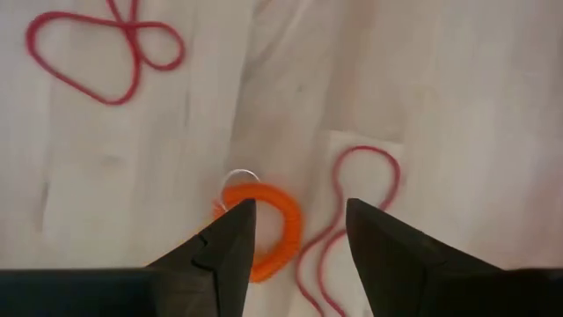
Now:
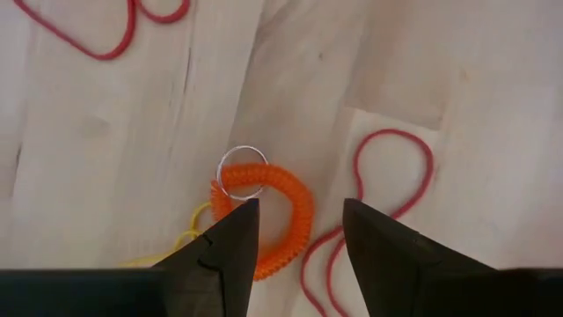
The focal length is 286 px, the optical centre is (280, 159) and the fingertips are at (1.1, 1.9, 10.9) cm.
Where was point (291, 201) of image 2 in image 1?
[282, 213]
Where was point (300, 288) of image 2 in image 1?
[295, 289]
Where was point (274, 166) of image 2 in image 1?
[266, 184]
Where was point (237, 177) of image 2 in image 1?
[235, 196]
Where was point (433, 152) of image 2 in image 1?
[399, 163]
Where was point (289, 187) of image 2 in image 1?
[280, 201]
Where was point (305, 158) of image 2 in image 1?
[292, 175]
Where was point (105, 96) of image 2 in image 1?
[117, 135]
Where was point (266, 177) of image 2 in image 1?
[260, 194]
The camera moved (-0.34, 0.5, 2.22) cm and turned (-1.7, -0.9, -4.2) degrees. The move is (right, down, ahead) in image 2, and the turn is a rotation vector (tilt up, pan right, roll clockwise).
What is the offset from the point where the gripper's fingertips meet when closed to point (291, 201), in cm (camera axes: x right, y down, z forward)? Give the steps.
In image 1: (282, 213)
Lens distortion: small
Without the rotation = (282, 213) rotated by (1.7, 0.9, 4.2) degrees = (283, 204)
Disparity in x = 283 − 291 = -8 px, too small to triangulate
Depth by eye ≈ 12.4 cm
Right of the camera = (x − centre x) × depth ÷ focal length = (291 − 280) × 12.4 ÷ 286 = 0.5 cm
Down from the camera = (y − centre y) × depth ÷ focal length = (201 − 159) × 12.4 ÷ 286 = 1.8 cm
Offset = (right, down, depth) − fingertips = (0.5, 1.8, 12.4) − (1.1, 1.9, 10.9) = (-0.6, -0.1, 1.5) cm
Between the fingers? maybe
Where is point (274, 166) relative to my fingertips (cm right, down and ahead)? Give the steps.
In image 1: (266, 184)
Lens distortion: small, but the shift is too small to rely on once the turn is undone
Depth by eye ≈ 12.3 cm
Right of the camera = (x − centre x) × depth ÷ focal length = (274 − 280) × 12.3 ÷ 286 = -0.3 cm
Down from the camera = (y − centre y) × depth ÷ focal length = (166 − 159) × 12.3 ÷ 286 = 0.3 cm
Offset = (right, down, depth) − fingertips = (-0.3, 0.3, 12.3) − (1.1, 1.9, 10.9) = (-1.4, -1.6, 1.4) cm
Between the fingers? no
